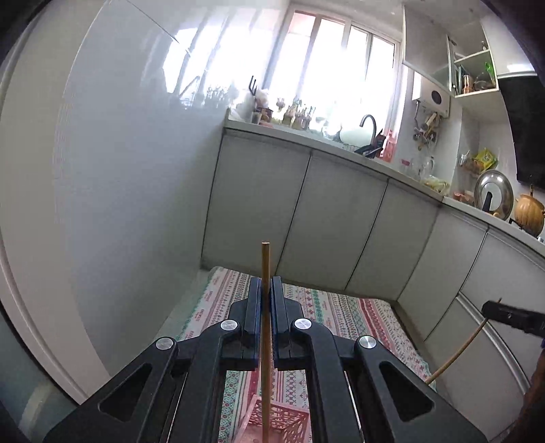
- nearest to cam (the spot at x=388, y=279|the spot at x=293, y=115): the spot at x=388, y=279
- the spot at x=293, y=115–the spot at x=394, y=171 distance: 84 cm
- distance the spot at x=411, y=218 to the spot at x=162, y=67: 121 cm
- the spot at x=394, y=171 z distance from camera: 84 cm
- true distance the spot at x=357, y=323 to the spot at x=218, y=270: 43 cm
- camera depth of the spot at x=218, y=270: 60 cm
